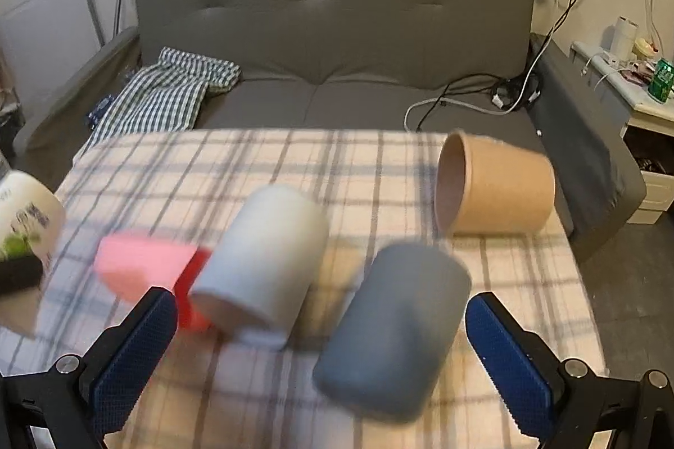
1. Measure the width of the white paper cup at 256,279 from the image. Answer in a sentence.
The width of the white paper cup at 256,279 is 2.6 inches.
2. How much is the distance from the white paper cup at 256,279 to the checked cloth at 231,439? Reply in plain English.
Straight-line distance, the white paper cup at 256,279 to the checked cloth at 231,439: 4.4 inches.
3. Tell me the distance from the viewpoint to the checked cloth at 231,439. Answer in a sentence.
In camera coordinates, the checked cloth at 231,439 has a depth of 7.0 inches.
